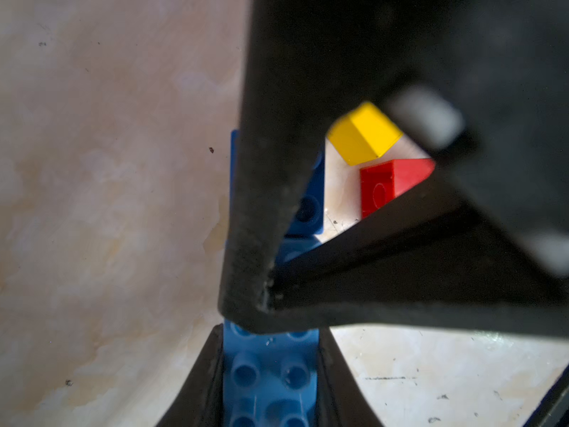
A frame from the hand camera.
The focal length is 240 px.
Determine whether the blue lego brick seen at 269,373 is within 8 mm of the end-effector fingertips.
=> no
